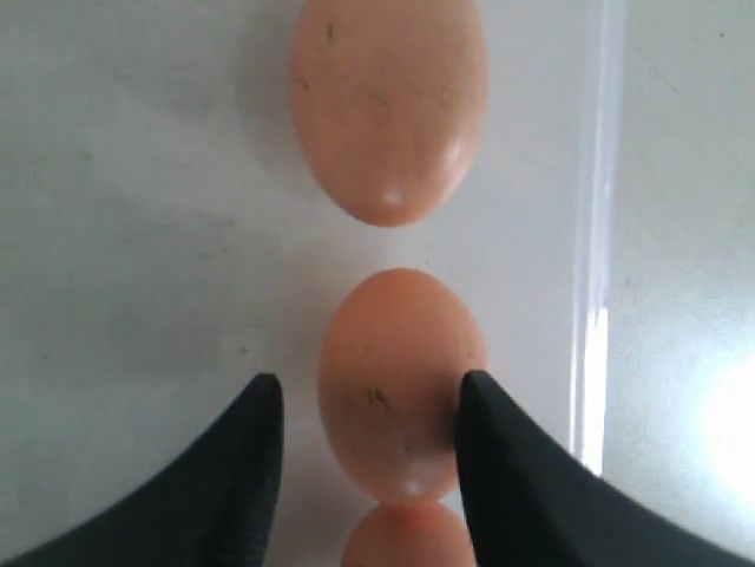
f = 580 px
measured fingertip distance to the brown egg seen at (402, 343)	1.6 centimeters
